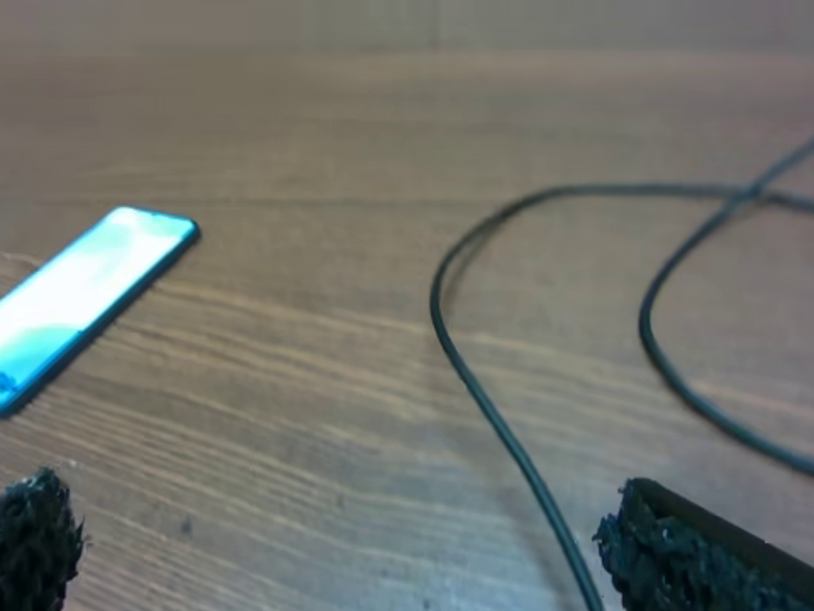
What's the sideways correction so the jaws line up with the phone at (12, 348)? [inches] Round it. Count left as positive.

+7

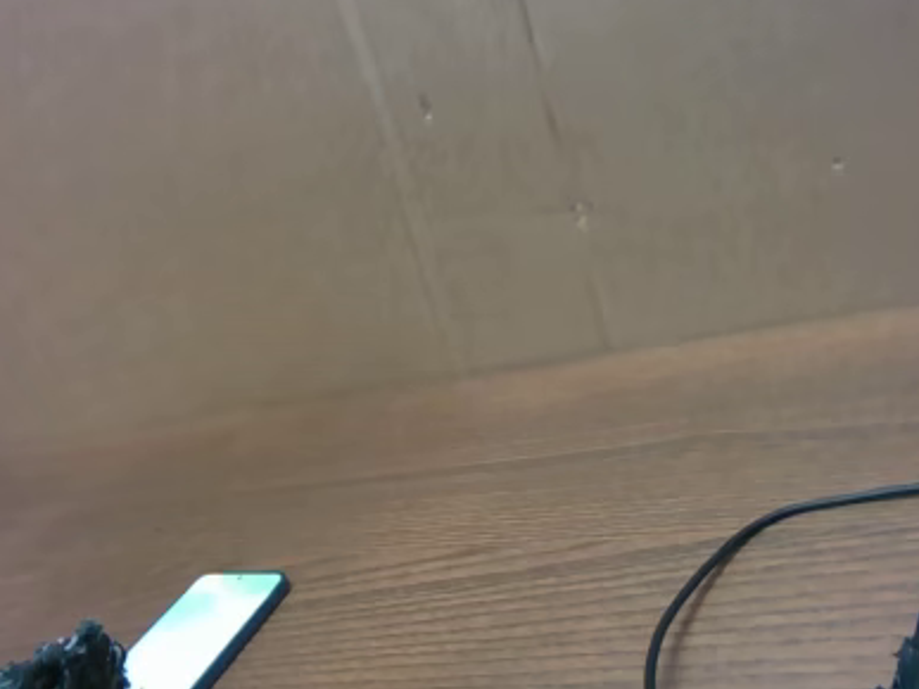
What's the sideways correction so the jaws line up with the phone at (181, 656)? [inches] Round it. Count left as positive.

+8

